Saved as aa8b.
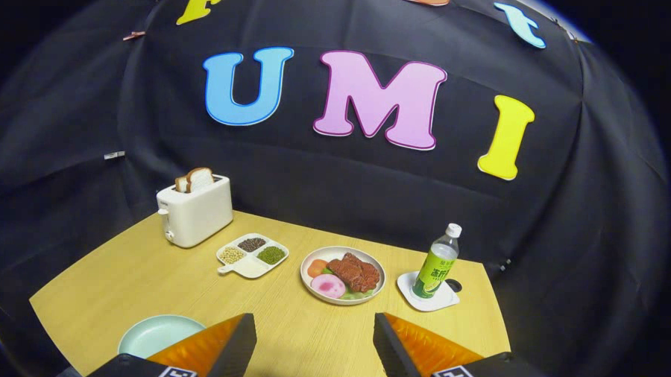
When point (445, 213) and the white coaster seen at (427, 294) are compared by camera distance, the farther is point (445, 213).
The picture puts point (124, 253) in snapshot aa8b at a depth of 48.1 centimeters.
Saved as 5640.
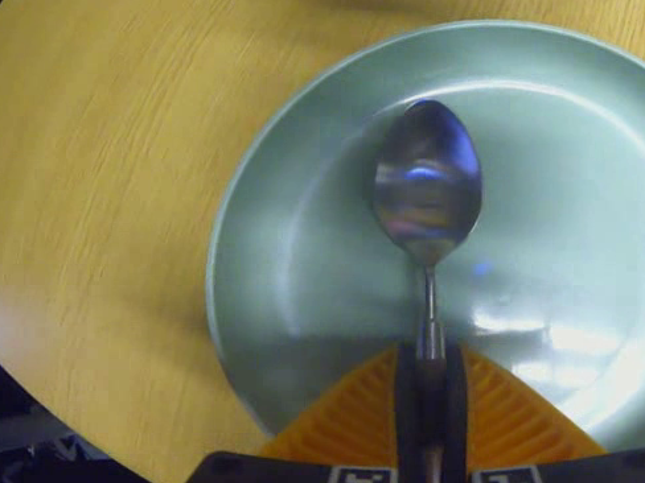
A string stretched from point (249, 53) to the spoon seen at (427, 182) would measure 12.3 centimeters.
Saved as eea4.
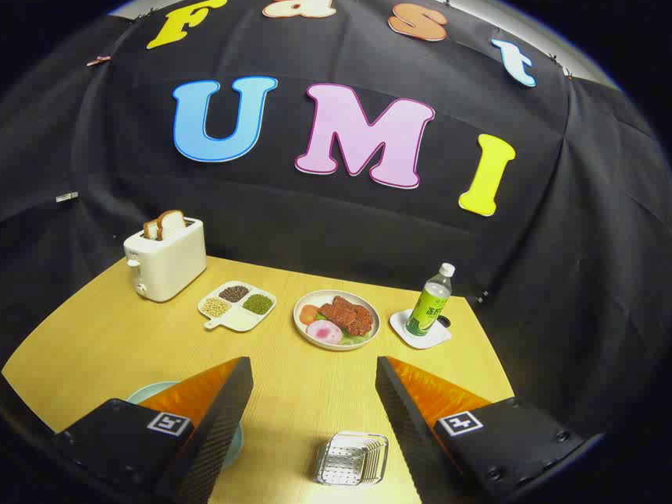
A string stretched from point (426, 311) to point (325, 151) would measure 49.0 centimeters.
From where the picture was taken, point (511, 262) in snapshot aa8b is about 71.5 centimeters away.
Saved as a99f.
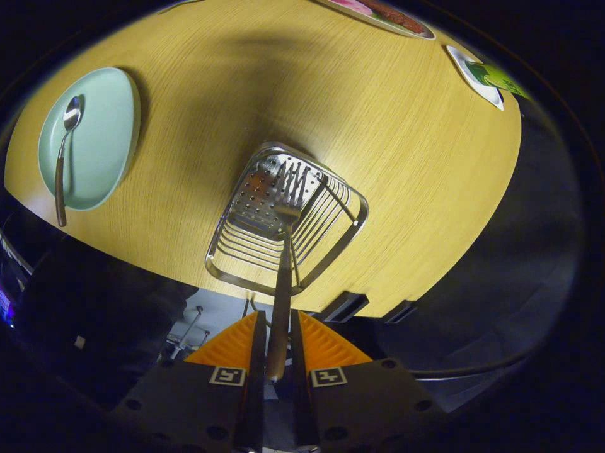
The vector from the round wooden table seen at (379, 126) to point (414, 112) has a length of 5.5 centimeters.
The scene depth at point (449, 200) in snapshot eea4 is 66.1 centimeters.
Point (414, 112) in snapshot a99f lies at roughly 16.9 centimeters from the camera.
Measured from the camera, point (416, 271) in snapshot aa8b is 58.1 centimeters away.
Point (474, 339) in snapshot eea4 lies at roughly 55.5 centimeters from the camera.
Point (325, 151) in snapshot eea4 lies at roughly 59.9 centimeters from the camera.
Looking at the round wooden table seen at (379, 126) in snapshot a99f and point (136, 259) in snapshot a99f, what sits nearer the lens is the round wooden table seen at (379, 126) in snapshot a99f.
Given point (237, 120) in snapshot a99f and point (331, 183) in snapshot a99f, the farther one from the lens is point (331, 183) in snapshot a99f.
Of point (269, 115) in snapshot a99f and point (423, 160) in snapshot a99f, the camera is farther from point (423, 160) in snapshot a99f.
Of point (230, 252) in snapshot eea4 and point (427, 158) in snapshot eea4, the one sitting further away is point (230, 252) in snapshot eea4.
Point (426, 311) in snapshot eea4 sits 49.8 centimeters from the camera.
